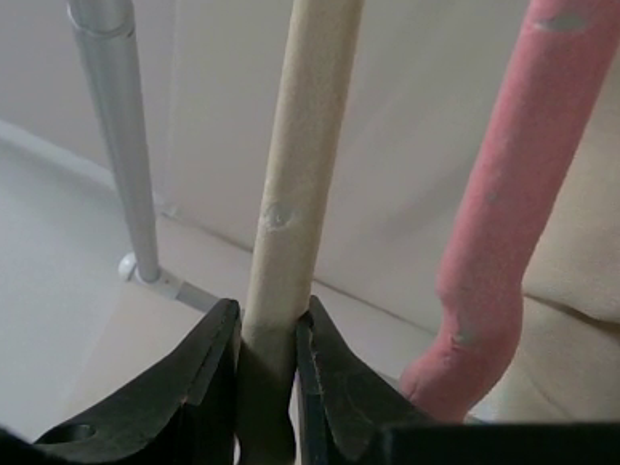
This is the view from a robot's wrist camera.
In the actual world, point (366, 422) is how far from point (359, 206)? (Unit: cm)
Somewhere around 68.7 centimetres.
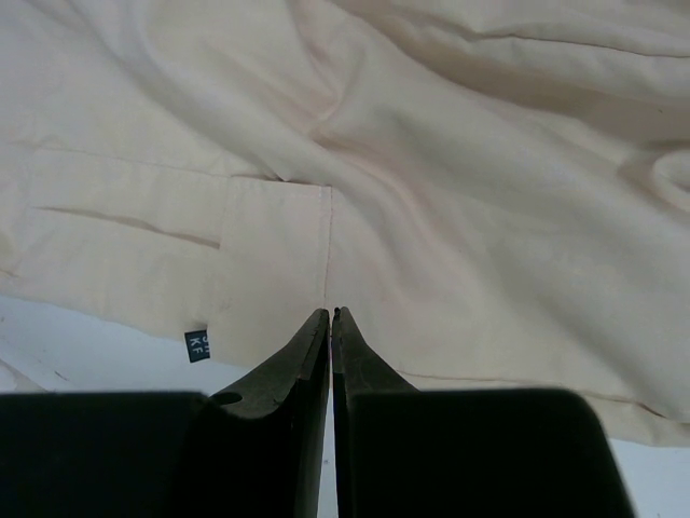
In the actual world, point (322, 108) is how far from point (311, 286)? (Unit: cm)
Somewhere around 9.3 centimetres.
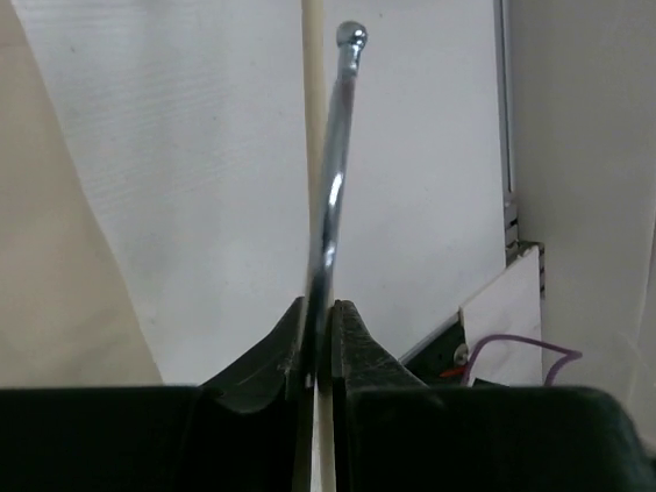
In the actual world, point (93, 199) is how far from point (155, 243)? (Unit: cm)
Somewhere around 4.2 centimetres.
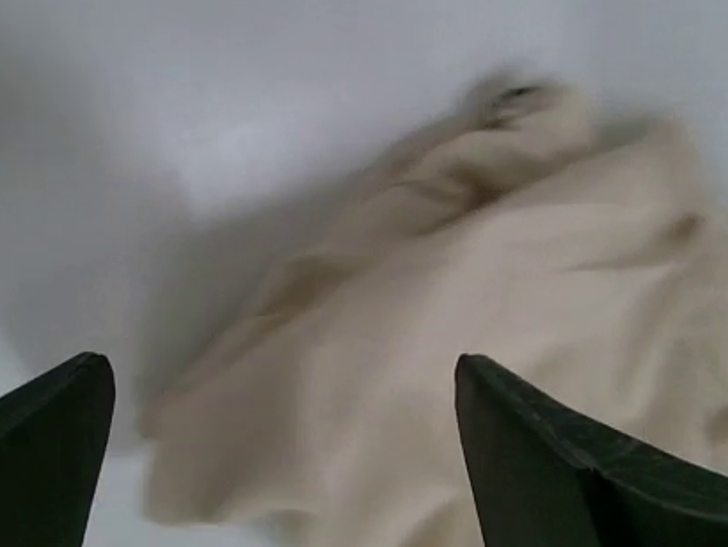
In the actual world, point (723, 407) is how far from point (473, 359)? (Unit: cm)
Somewhere around 26.3 centimetres.
